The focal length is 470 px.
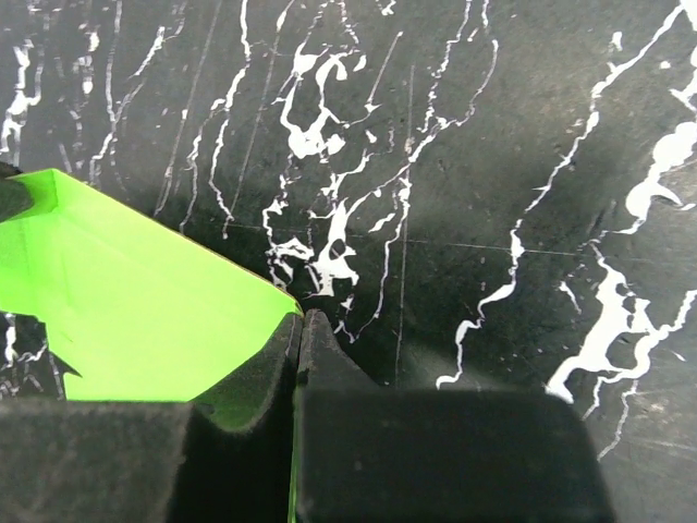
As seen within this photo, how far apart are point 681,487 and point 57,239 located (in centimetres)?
26.1

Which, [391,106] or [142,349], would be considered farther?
[142,349]

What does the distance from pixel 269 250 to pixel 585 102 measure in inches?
5.15

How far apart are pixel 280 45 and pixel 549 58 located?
10.0cm

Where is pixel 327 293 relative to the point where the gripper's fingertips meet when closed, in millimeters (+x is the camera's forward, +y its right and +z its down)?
(51, 5, -6)

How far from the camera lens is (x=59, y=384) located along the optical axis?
0.998ft

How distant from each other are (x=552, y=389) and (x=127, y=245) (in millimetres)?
176

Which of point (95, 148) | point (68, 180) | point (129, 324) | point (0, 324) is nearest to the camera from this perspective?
point (68, 180)

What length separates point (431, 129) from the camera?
0.168 metres

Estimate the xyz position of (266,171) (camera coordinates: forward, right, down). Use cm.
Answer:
(20.1, -3.5, -3.8)

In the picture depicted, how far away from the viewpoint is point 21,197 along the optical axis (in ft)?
0.610

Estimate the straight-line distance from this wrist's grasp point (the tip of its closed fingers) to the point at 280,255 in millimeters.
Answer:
63

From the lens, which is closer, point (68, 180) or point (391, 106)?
point (391, 106)

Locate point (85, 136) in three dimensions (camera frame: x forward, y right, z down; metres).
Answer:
(0.247, -0.142, -0.067)

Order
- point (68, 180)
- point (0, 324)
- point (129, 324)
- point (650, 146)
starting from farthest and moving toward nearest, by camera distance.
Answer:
point (0, 324) → point (129, 324) → point (68, 180) → point (650, 146)

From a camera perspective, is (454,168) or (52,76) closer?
(454,168)

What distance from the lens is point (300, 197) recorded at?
0.196m

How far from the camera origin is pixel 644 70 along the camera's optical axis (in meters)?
0.139

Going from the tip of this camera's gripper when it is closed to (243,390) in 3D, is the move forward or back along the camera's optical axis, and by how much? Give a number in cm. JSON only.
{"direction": "back", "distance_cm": 6.7}

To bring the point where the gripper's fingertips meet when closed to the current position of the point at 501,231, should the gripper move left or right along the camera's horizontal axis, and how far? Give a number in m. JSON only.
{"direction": "right", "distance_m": 0.067}

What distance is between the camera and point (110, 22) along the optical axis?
224 mm

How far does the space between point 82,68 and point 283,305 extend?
17.7 centimetres

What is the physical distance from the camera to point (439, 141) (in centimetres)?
16.7

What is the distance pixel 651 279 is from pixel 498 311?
4.7cm

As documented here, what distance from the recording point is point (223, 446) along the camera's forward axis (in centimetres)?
4.2

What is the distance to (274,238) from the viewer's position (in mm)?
206

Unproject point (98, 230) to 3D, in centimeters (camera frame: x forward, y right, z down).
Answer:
(20.0, -10.8, -1.3)
